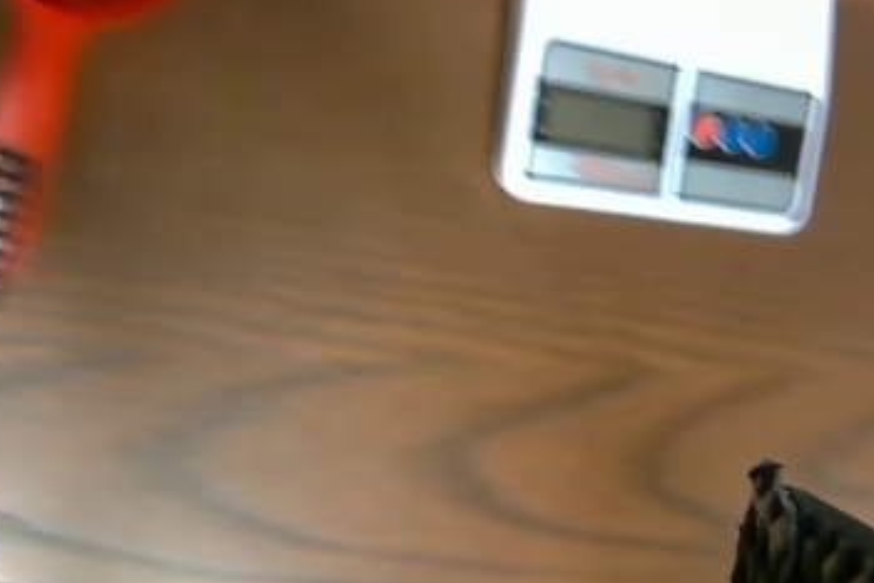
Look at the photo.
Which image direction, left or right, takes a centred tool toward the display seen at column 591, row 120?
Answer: right
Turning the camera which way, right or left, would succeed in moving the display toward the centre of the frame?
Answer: right
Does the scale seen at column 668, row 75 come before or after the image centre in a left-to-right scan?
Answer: after
